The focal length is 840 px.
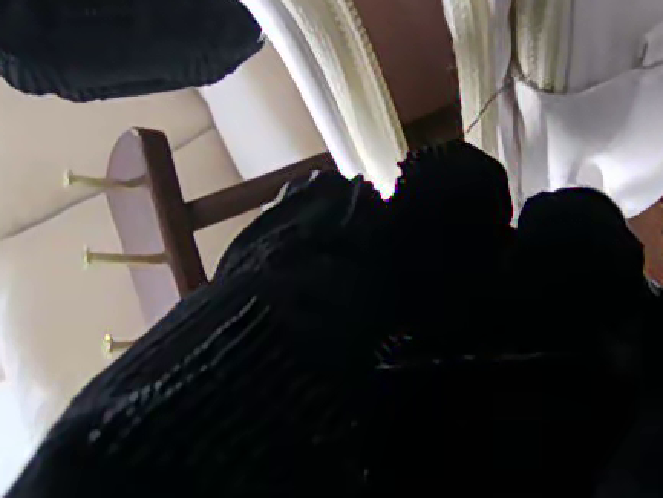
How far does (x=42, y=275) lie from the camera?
634mm

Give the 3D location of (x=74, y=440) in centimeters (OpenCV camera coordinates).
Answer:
(-2.4, 1.8, 8.4)

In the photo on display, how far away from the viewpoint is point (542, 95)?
0.457ft

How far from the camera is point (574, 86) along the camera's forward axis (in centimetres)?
13.9

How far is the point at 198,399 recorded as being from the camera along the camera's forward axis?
8.6 centimetres

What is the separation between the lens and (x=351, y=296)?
99 mm

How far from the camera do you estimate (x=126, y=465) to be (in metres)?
0.081

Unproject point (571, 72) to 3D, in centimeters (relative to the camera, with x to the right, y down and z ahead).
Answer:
(4.1, -3.0, 13.8)

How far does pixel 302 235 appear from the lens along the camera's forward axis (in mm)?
105

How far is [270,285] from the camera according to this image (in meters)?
0.096

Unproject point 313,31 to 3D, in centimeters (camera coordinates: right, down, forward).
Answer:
(-0.3, -3.6, 13.5)

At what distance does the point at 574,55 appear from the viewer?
0.137m
